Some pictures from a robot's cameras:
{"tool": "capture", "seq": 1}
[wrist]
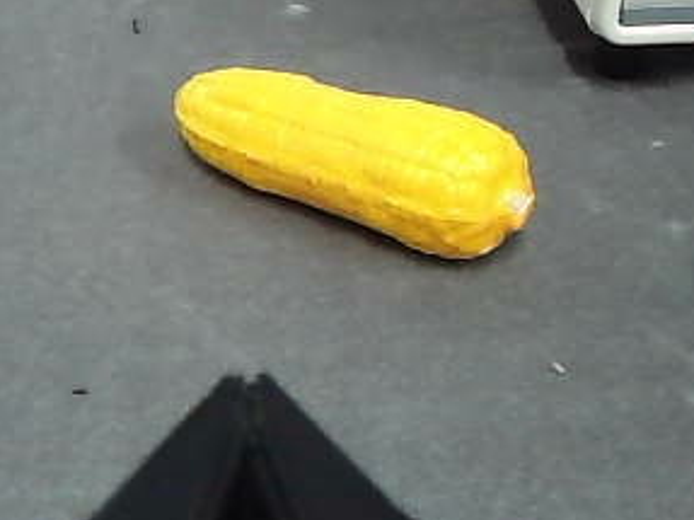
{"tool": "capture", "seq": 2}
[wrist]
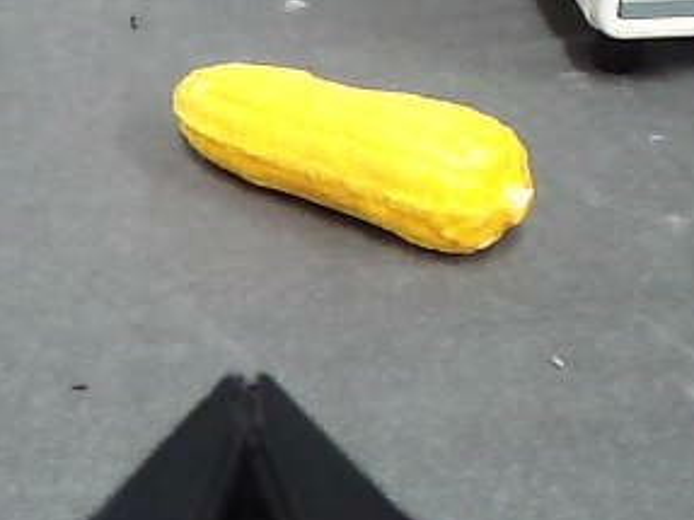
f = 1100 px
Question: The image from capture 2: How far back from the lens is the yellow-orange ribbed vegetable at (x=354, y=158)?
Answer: 343 millimetres

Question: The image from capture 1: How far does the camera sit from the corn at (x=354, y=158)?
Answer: 343 millimetres

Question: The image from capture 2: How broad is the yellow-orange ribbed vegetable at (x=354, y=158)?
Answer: 40 millimetres

